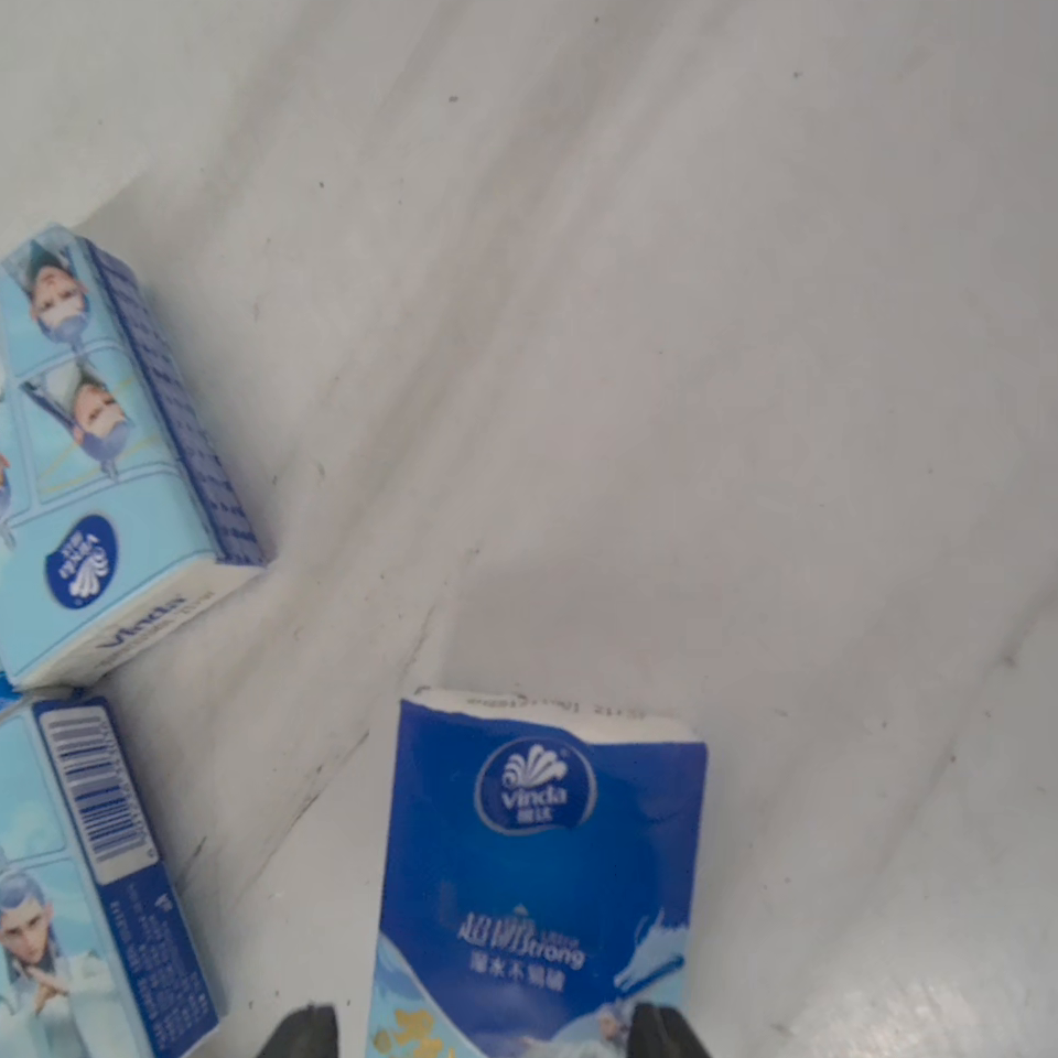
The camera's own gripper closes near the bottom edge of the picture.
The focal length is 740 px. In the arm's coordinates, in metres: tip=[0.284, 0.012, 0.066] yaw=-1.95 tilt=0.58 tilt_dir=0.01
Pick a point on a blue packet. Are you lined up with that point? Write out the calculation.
Blue packet: at (529, 938)
Spot straight below the gripper: (503, 1009)
Gap right in the picture ≈ 0.004 m
Gap up in the picture ≈ 0.010 m
Picture right, in the arm's axes = (cos(yaw), sin(yaw)) = (cos(-1.95), sin(-1.95)) = (-0.370, -0.929)
Picture up, in the arm's axes = (-sin(yaw), cos(yaw)) = (0.929, -0.370)
Move = gap right · picture right + gap up · picture up = 0.004 · (-0.370, -0.929) + 0.010 · (0.929, -0.370) = (0.008, -0.007) m
Target = tip + move = (0.284, 0.012) + (0.008, -0.007) = (0.292, 0.005) m
Distance to move = √(0.008² + (-0.007)²) = 0.011 m
Lined up (within 0.02 m)? 0.011 < 0.02, so yes
